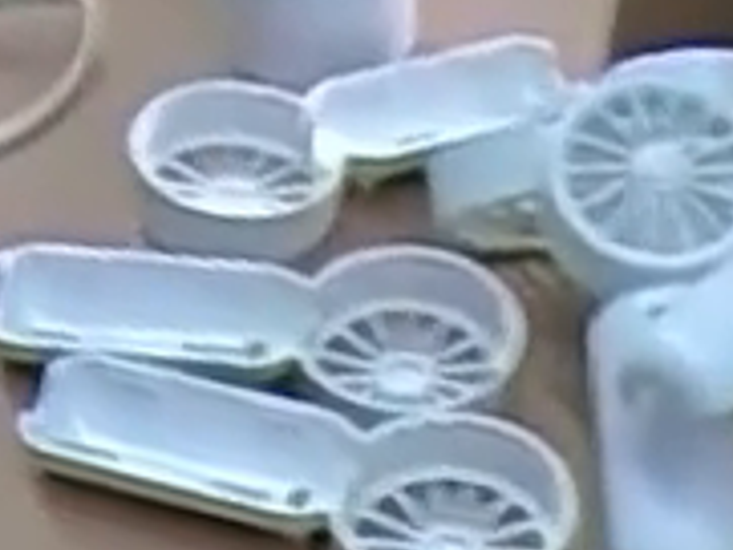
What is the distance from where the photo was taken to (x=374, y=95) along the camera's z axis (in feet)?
1.94

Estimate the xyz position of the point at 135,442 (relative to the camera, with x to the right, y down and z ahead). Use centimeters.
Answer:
(-4.7, 3.4, 51.0)

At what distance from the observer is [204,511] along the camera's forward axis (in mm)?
507

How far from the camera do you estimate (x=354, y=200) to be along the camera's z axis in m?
0.59

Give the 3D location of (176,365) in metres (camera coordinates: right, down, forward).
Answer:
(-0.039, 0.019, 0.522)

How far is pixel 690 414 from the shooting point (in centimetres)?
47.5

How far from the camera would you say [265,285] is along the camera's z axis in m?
0.54

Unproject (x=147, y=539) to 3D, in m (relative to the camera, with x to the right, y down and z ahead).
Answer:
(-0.044, 0.053, 0.507)

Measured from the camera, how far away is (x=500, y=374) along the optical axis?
543 millimetres

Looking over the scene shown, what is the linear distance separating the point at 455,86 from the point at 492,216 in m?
0.06

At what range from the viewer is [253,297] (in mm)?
543

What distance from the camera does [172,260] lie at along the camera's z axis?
54.9cm

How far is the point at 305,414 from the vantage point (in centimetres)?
51.5
